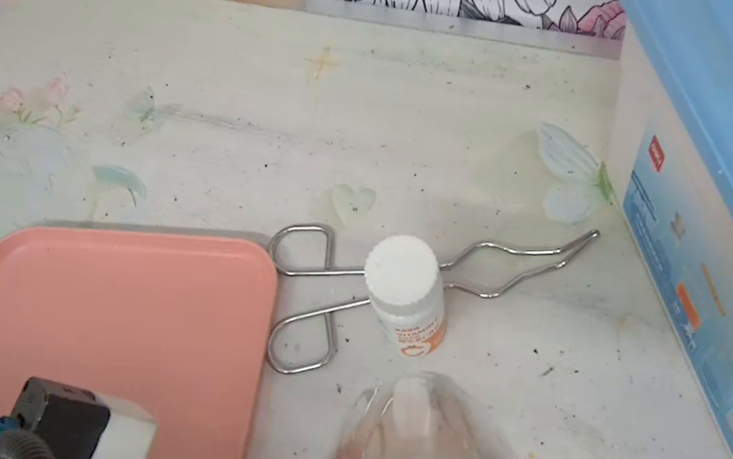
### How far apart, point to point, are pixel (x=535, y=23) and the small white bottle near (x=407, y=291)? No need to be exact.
33 cm

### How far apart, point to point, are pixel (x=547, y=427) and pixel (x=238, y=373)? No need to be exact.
20 cm

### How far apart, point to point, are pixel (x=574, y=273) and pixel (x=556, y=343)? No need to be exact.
5 cm

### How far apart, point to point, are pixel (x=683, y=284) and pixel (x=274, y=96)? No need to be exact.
35 cm

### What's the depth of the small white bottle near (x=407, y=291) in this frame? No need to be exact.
33 cm

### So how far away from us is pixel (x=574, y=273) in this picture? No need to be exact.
41 cm

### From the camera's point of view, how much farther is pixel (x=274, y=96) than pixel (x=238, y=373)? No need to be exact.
12 cm

